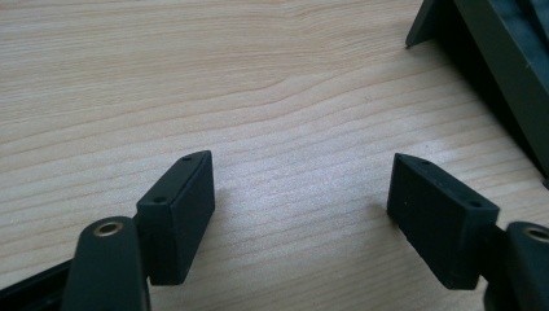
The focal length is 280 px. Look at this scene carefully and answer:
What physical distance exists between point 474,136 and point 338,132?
63 mm

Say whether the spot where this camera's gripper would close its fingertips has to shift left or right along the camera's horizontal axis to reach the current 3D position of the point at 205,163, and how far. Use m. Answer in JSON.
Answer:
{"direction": "left", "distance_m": 0.031}

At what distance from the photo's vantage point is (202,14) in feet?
0.54

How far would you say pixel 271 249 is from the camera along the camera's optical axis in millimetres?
102

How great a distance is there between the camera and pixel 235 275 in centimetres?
9.8

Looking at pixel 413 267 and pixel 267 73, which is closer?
pixel 413 267

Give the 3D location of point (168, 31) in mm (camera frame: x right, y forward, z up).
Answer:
(-59, 157, 69)

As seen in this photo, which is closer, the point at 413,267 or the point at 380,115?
the point at 413,267

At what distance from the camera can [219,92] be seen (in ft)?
0.45

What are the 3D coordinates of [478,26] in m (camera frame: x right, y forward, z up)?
(0.086, 0.118, 0.055)

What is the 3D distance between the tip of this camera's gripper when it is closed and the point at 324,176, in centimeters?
1.1

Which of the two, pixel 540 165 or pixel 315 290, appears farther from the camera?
pixel 540 165

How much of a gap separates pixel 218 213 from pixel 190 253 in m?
0.04

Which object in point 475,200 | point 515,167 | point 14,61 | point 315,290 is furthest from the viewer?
point 14,61

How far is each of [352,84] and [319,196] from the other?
0.06 metres

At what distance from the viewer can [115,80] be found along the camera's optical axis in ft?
0.46

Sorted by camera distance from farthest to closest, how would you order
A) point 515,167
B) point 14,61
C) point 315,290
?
point 14,61
point 515,167
point 315,290

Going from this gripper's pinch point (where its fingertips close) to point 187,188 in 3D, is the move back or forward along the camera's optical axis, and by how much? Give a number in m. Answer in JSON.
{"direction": "back", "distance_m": 0.042}

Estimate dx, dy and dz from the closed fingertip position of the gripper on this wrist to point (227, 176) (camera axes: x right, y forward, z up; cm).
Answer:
(-2.9, 0.2, -0.1)

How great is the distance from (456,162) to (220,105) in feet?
0.35

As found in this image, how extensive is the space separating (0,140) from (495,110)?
8.92 inches

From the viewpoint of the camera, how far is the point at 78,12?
163mm

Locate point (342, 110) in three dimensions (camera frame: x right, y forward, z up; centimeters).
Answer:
(3.2, 13.3, 2.1)

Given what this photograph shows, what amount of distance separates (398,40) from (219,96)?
0.10 meters

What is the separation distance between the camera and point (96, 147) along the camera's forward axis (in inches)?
4.74

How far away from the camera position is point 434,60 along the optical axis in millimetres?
151

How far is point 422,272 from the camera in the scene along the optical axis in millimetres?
99
